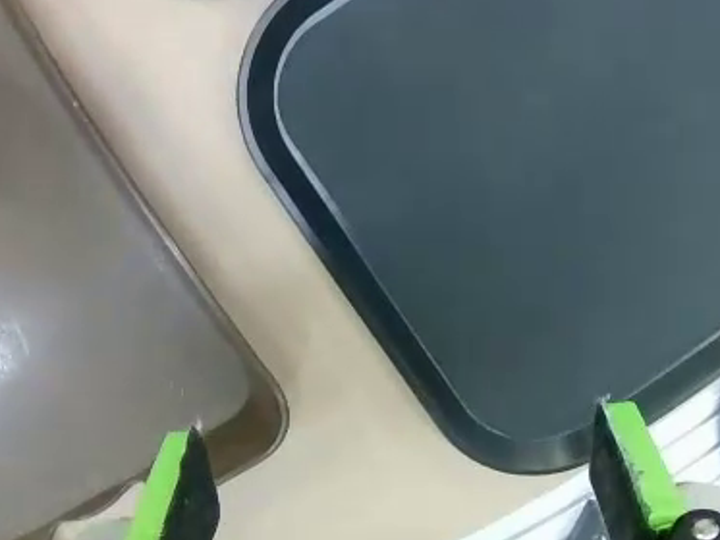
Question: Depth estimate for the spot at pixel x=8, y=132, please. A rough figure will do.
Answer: 12 in

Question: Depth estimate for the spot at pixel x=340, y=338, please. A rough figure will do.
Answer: 13 in

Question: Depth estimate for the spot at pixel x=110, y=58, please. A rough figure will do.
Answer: 12 in

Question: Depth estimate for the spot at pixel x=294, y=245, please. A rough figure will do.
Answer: 13 in

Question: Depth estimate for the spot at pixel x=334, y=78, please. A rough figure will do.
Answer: 12 in

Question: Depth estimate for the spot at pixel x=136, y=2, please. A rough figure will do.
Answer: 12 in

